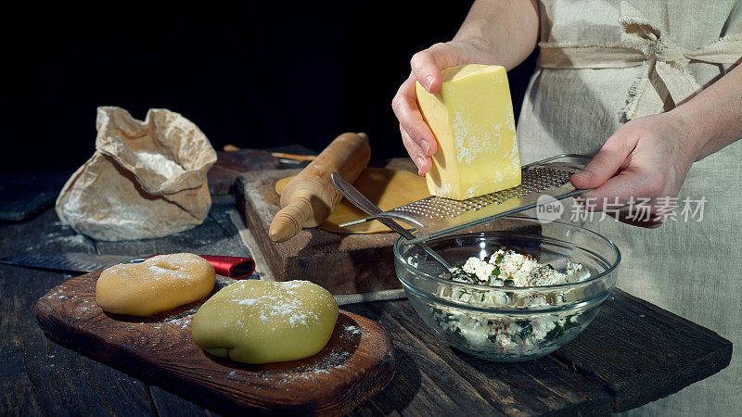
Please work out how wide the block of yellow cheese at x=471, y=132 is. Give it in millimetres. Maybe 76 mm.
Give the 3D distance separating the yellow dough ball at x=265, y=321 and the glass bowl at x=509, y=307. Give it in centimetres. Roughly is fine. roughly 20 cm
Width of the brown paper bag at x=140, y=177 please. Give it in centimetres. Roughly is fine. 18 cm
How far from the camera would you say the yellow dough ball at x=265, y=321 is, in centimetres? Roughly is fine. The depth is 65 cm.
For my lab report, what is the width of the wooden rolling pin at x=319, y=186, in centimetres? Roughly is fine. That'd be about 5 cm.
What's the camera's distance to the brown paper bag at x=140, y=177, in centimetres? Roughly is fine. 99 cm from the camera.
